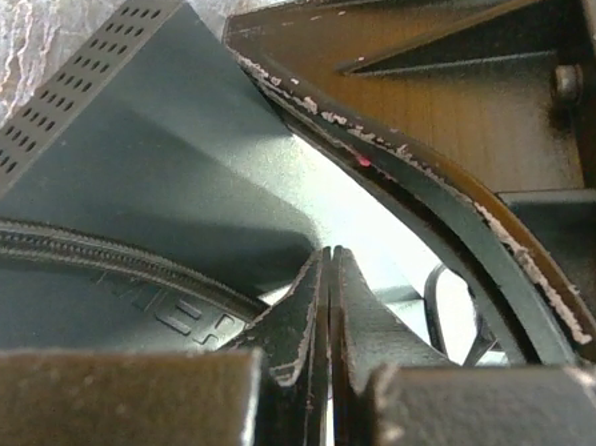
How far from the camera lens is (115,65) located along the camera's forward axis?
0.096 m

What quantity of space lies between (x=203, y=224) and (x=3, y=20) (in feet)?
0.189

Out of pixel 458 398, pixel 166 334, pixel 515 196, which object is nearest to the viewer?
pixel 458 398

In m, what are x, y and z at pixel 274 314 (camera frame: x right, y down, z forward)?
(-0.004, 0.017, 0.097)

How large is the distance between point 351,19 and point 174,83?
1.65 inches

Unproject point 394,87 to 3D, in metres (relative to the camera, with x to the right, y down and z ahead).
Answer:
(0.019, -0.027, 0.102)

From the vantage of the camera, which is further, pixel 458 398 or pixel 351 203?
pixel 351 203

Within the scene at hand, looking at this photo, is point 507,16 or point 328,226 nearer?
point 507,16

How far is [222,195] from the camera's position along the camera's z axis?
4.81 inches

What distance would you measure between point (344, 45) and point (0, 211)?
0.073 meters

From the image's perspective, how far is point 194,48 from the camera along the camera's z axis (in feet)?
0.339

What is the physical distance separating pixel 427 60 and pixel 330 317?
5.4cm

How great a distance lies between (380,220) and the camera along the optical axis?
0.158 m

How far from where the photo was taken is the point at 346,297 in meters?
0.104

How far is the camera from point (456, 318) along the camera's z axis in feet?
0.918

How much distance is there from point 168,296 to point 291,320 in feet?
0.130

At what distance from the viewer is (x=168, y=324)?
0.411 ft

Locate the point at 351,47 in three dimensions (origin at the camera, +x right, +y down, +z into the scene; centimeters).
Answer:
(1.1, -3.8, 11.0)

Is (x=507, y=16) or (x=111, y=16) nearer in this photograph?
(x=507, y=16)

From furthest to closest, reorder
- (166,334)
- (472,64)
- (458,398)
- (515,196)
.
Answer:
1. (166,334)
2. (472,64)
3. (515,196)
4. (458,398)

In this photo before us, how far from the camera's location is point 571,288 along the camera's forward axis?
0.066 metres

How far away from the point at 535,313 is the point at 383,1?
7.5 cm

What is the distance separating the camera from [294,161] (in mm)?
132
